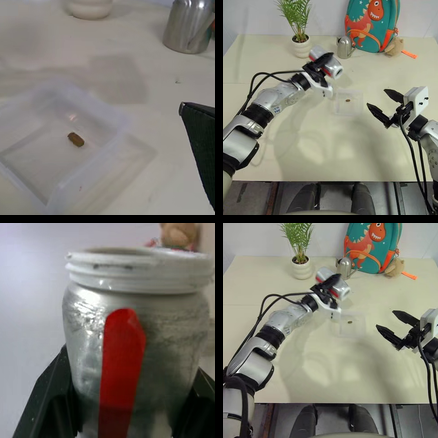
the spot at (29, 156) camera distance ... 27 cm
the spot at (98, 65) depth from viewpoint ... 44 cm
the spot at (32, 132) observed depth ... 30 cm
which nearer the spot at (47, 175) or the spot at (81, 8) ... the spot at (47, 175)
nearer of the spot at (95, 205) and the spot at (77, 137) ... the spot at (95, 205)
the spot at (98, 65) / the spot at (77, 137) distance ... 17 cm
